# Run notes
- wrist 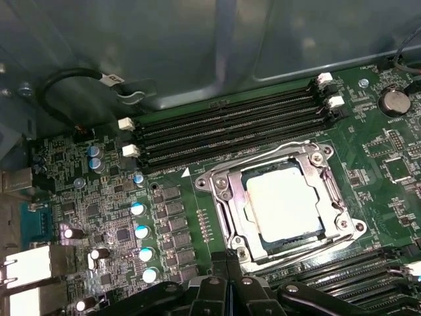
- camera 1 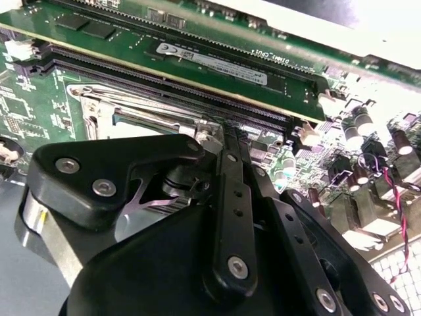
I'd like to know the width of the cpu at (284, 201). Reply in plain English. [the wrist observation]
Side to side, the width of the cpu at (284, 201) is about 4.4 centimetres.
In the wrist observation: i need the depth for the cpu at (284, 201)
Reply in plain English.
Along the camera's viewing axis, the cpu at (284, 201) is 17.0 centimetres out.
